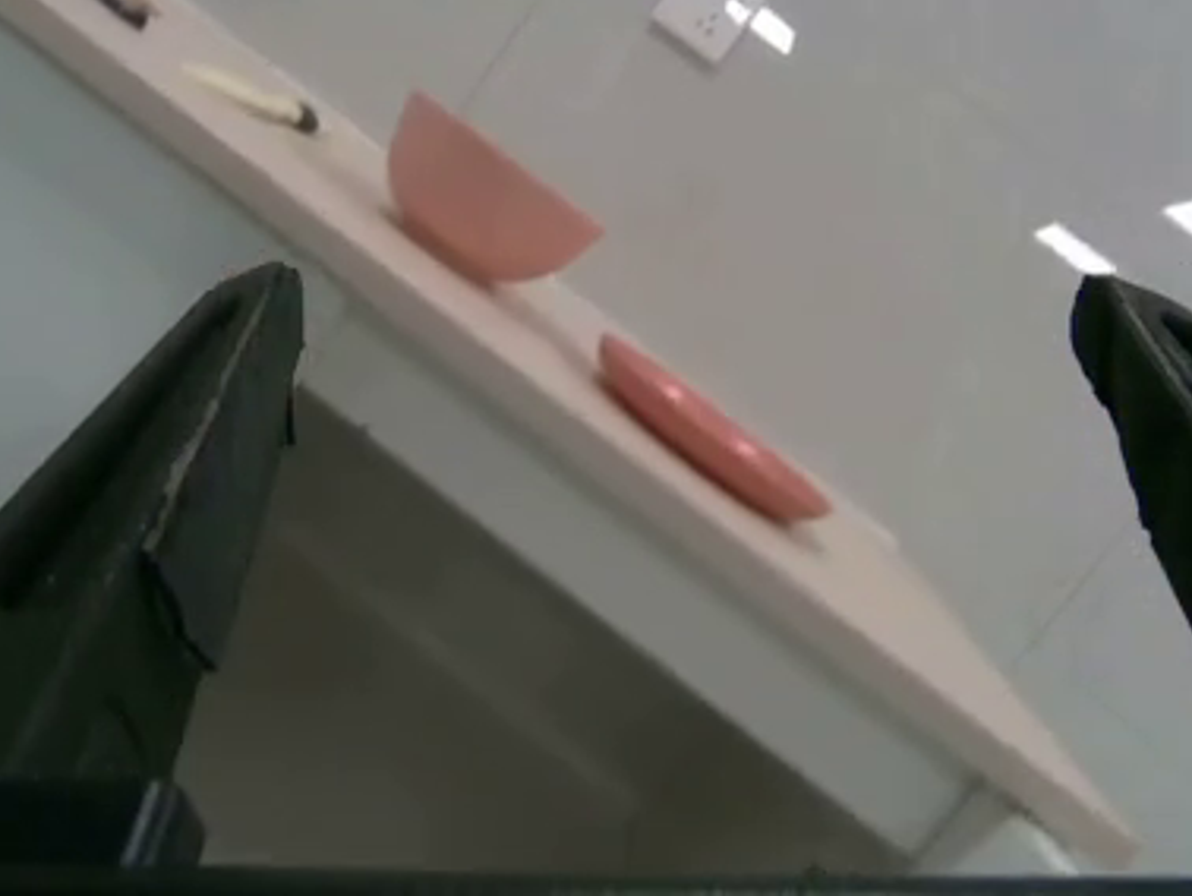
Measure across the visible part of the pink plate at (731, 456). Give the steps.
Real size: about 14.9 cm
Edge pixels: (601, 354), (812, 520)
Apparent size = sqrt((812 - 601)^2 + (520 - 354)^2) = 268 px
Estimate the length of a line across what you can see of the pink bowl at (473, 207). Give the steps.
Real size: about 12.1 cm
Edge pixels: (392, 146), (556, 269)
Apparent size = sqrt((556 - 392)^2 + (269 - 146)^2) = 205 px
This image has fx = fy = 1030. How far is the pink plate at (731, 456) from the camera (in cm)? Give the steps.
Distance from the camera = focal length * real size / apparent size = 1030 * 14.9 / 268 = 57.3 cm
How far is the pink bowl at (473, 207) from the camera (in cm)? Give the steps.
Distance from the camera = focal length * real size / apparent size = 1030 * 12.1 / 205 = 60.8 cm
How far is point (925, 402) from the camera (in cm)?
101.0
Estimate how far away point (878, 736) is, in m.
0.45
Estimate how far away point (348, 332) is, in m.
0.47
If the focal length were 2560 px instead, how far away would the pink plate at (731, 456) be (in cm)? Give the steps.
Distance from the camera = focal length * real size / apparent size = 2560 * 14.9 / 268 = 142.3 cm
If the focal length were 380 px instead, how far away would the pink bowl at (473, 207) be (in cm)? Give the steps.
Distance from the camera = focal length * real size / apparent size = 380 * 12.1 / 205 = 22.4 cm
